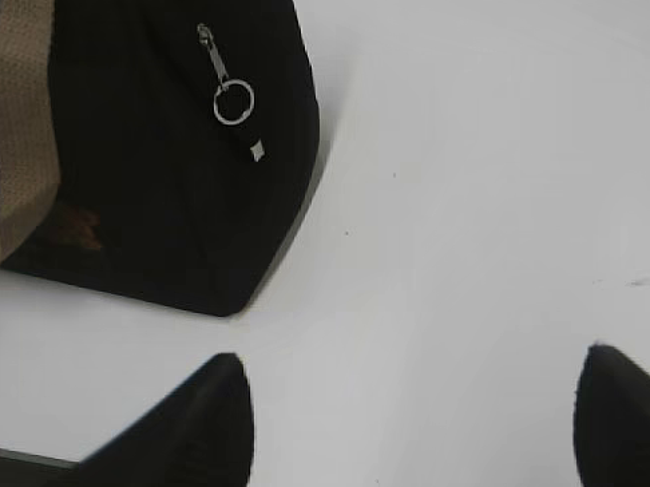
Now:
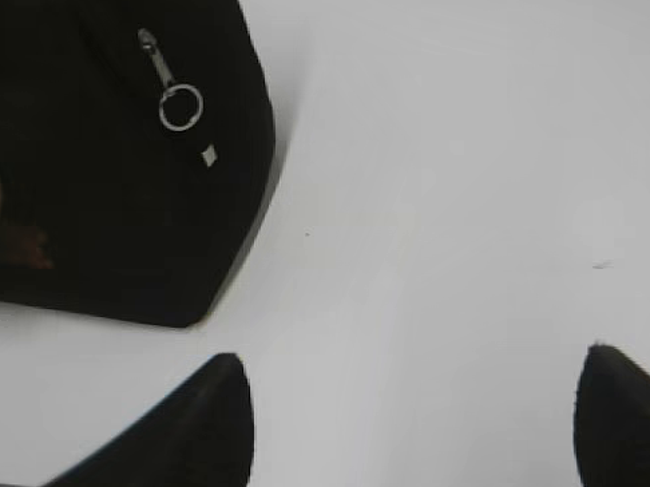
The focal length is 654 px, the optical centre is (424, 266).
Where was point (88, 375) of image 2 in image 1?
[129, 357]
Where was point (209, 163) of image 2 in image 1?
[256, 158]
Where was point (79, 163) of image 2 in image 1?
[135, 152]
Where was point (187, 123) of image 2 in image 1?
[239, 118]
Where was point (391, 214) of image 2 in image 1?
[428, 217]
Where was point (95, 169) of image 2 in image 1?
[150, 158]
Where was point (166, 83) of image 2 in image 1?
[221, 78]
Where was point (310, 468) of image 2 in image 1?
[338, 463]
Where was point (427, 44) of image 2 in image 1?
[473, 51]
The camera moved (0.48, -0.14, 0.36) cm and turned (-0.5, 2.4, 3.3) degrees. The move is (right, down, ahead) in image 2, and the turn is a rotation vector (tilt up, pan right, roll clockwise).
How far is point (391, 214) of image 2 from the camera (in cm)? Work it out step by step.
Match in image 1: (428, 217)
Lens distortion: small
With the camera's turn undone = (428, 217) rotated by (0.5, -2.4, -3.3) degrees = (398, 212)
Parallax in x = 398 − 391 = 7 px, too small to triangulate
Depth by eye ≈ 41.9 cm
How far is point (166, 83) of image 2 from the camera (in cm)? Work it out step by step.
Match in image 1: (221, 78)
Lens distortion: small
With the camera's turn undone = (221, 78) rotated by (0.5, -2.4, -3.3) degrees = (179, 82)
Parallax in x = 179 − 166 = 13 px
Pixels from centre = 179 − 424 = -245 px
Depth = (focal length × move right − pixels from centre × move ahead) ÷ parallax = (654 × 0.48 − (-245) × 0.36) ÷ 13 = (313.92 − (-88.2)) ÷ 13 = 402.12 ÷ 13 = 30.9 cm
